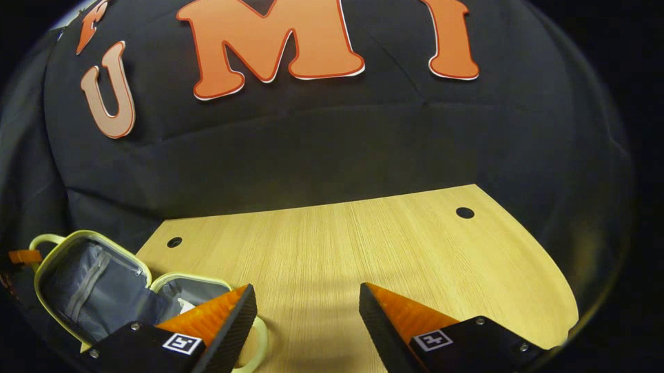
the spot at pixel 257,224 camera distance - 55.8 cm.
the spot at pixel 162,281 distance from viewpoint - 30.4 cm.
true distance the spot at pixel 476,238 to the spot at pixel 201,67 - 73.6 cm.
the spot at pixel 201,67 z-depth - 33.1 cm.
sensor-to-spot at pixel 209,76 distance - 34.8 cm.
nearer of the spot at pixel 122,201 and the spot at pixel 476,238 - The spot at pixel 476,238.
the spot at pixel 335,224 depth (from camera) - 53.7 cm.
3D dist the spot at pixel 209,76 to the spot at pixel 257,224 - 43.6 cm.
